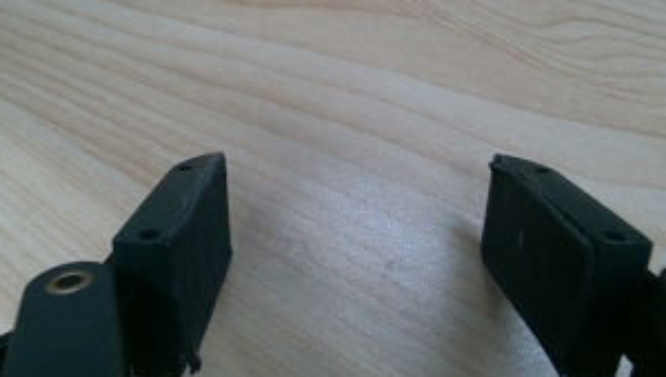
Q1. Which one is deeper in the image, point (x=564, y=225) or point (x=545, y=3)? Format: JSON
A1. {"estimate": "point (x=545, y=3)"}

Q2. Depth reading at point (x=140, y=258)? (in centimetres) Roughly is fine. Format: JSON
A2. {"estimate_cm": 6}

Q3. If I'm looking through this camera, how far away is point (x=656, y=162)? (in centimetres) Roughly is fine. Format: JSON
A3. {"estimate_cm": 12}

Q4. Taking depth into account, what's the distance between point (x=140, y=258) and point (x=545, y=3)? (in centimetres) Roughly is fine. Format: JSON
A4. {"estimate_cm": 14}

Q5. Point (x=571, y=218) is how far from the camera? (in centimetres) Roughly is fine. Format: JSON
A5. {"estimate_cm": 7}

